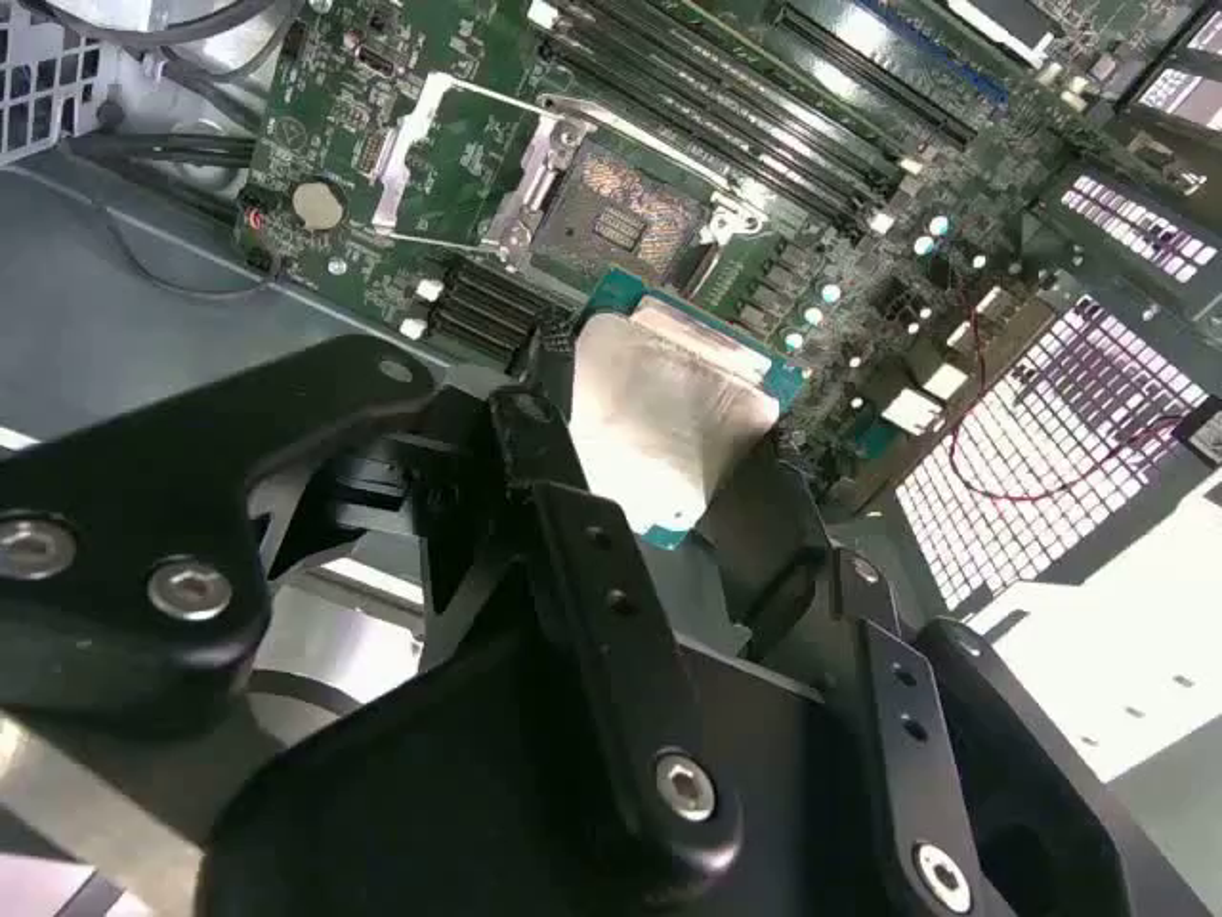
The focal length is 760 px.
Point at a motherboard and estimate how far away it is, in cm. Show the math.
Pixel: (821, 170)
Opposite edges: (241, 246), (1026, 246)
Apparent size = 1026 - 241 = 785 px
Real size: about 33.2 cm
Depth = focal length * real size / apparent size = 760 * 33.2 / 785 = 32.1 cm
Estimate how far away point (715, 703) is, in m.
0.081
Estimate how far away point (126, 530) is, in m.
0.062
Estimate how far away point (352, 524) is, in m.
0.101
